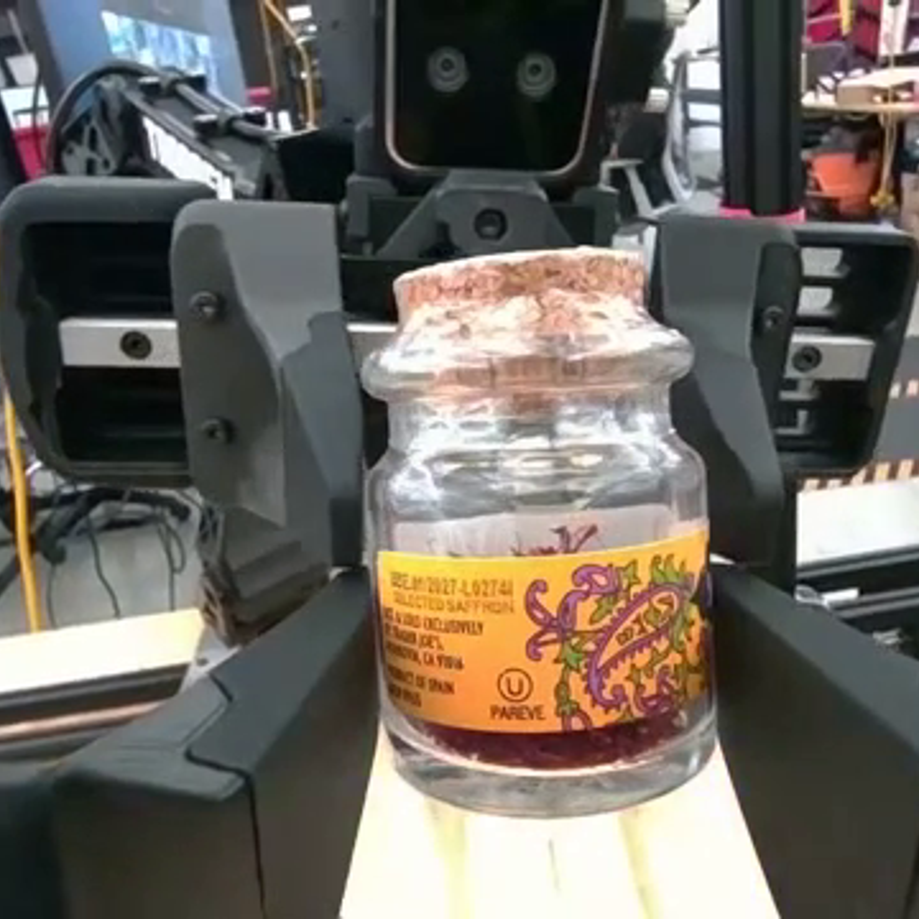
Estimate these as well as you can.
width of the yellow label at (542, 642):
0.7 inches
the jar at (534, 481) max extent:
2.3 inches
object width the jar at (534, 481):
1.4 inches
